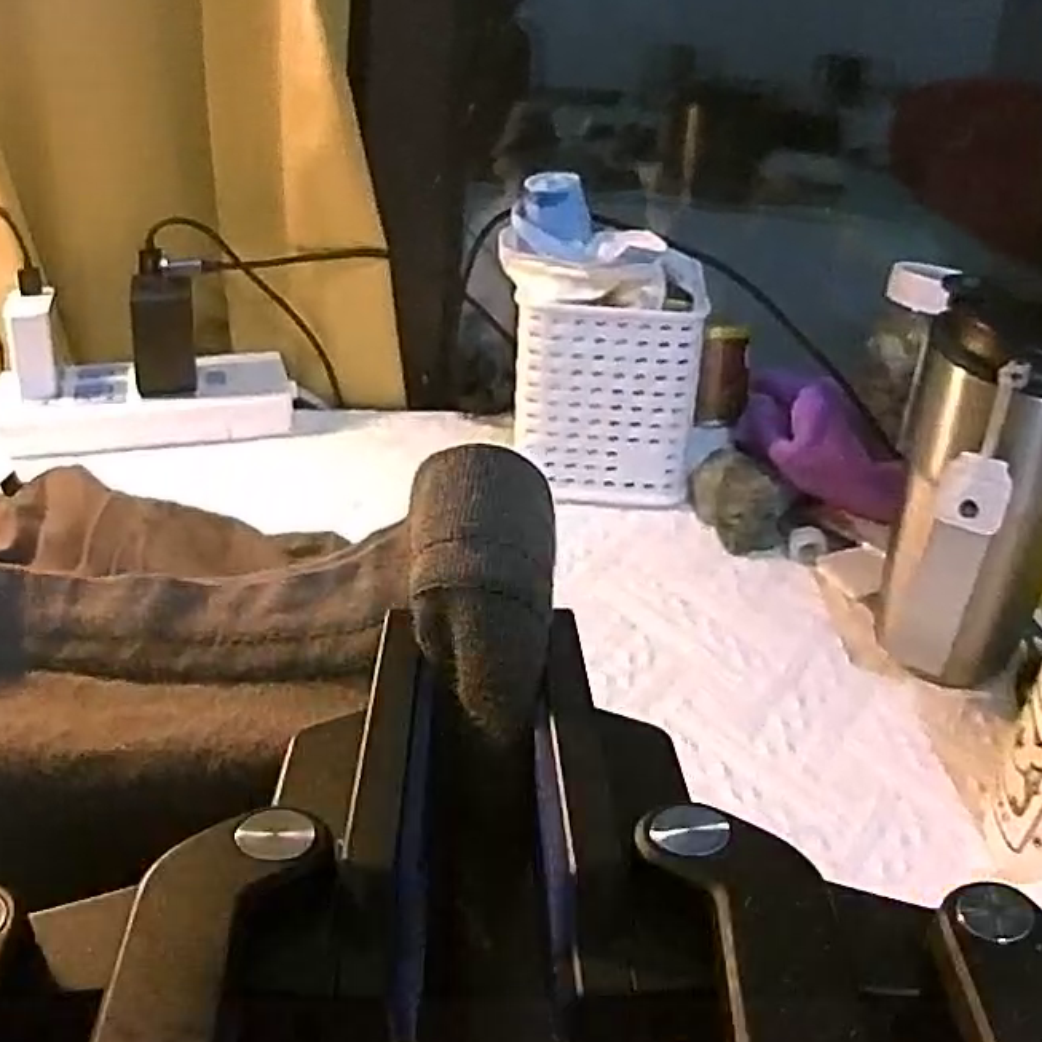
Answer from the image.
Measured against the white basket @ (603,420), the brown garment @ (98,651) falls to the left in the image.
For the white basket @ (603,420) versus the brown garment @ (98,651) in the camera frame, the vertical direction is up.
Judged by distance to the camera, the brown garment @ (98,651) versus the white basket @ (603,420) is closer.
